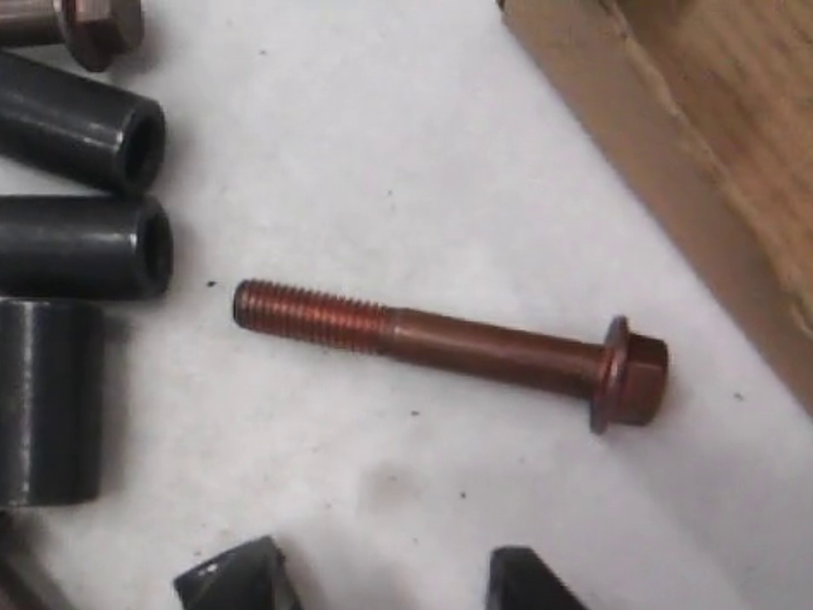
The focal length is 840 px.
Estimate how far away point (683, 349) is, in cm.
15.1
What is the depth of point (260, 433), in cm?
15.4
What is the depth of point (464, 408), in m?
0.152
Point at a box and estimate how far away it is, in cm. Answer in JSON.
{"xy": [772, 128], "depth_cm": 15.1}
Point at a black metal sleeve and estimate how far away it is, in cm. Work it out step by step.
Position in the image: (91, 133)
Opposite edges: (36, 166), (66, 73)
Size in the image = sqrt((66 - 36)^2 + (166 - 73)^2) = 98 px
True size ≈ 1.7 cm
Distance from the camera = focal length * true size / size in the image = 840 * 1.7 / 98 = 14.6 cm
